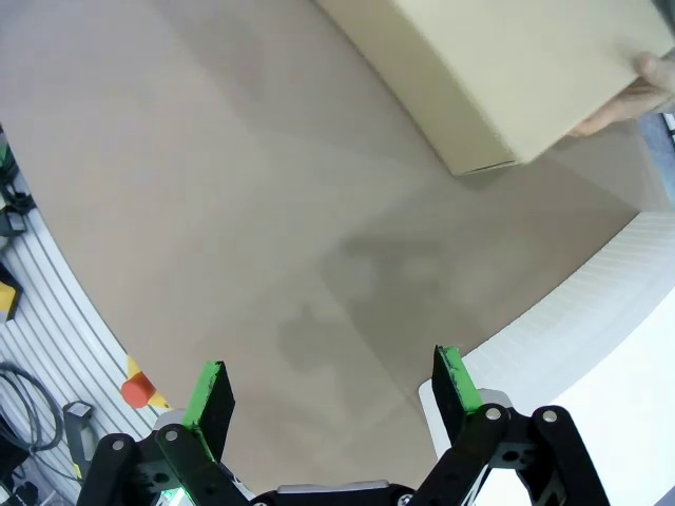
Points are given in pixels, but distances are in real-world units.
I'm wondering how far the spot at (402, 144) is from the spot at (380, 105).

Roughly 3.8 cm in a straight line.

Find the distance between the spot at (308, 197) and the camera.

Around 32.0 cm.

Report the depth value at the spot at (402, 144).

It's roughly 30.2 cm from the lens.

